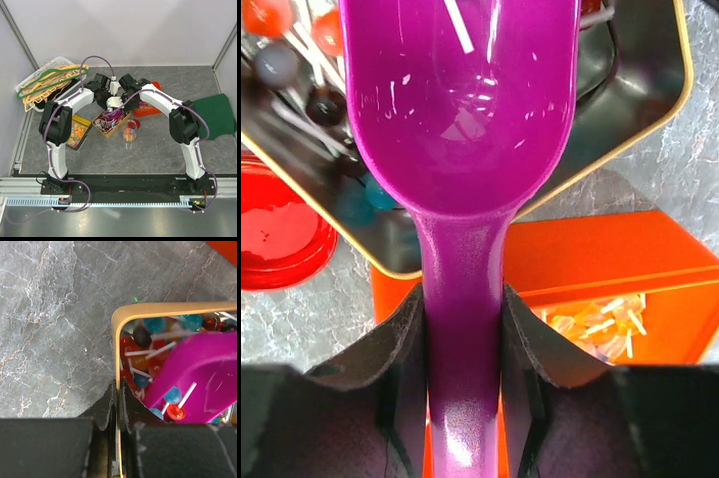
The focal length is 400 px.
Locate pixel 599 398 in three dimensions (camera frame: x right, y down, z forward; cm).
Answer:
(1.2, 1.7, 4.1)

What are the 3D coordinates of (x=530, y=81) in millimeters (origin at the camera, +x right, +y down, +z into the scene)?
(14, -42, 108)

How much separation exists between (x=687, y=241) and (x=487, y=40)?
0.522ft

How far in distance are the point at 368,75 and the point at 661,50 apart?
0.287 ft

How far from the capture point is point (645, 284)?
0.184 meters

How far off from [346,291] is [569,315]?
14.1 centimetres

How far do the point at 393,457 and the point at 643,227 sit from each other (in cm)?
19.1

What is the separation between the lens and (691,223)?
0.836 ft

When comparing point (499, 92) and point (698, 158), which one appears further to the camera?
point (698, 158)

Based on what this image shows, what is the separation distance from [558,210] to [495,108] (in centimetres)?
11.4

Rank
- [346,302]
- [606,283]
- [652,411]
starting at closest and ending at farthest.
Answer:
1. [652,411]
2. [606,283]
3. [346,302]

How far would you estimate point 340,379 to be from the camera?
0.225 feet

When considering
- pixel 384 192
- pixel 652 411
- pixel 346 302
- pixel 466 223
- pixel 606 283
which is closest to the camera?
pixel 652 411

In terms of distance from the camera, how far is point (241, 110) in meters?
0.114

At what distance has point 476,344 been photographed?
0.375 feet

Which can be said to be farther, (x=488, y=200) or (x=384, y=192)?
(x=384, y=192)

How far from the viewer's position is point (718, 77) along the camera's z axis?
196 mm

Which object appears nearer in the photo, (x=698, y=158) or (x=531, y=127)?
(x=531, y=127)

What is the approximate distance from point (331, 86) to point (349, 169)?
3.2 centimetres

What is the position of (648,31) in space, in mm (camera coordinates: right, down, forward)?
(52, -63, 123)

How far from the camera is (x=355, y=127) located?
0.102m

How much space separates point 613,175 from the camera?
0.704 feet

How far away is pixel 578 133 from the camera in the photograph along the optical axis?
0.139 metres
